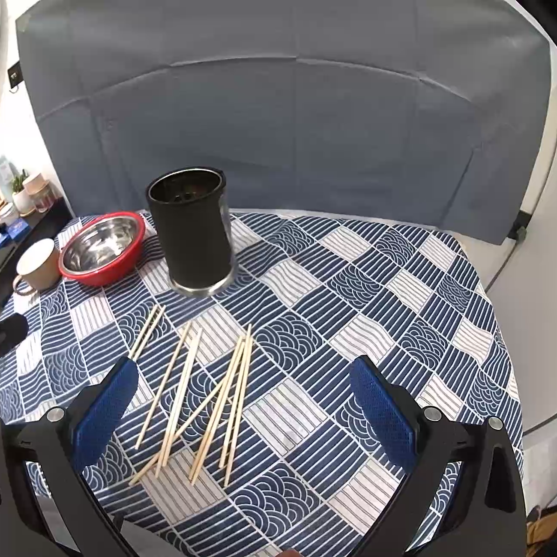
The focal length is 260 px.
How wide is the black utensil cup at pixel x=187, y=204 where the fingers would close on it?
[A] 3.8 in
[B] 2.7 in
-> [A] 3.8 in
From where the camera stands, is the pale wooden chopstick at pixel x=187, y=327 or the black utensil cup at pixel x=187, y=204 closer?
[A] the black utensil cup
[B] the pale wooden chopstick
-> [A] the black utensil cup
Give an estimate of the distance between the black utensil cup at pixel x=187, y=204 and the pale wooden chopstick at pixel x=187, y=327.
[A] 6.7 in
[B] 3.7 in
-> [A] 6.7 in
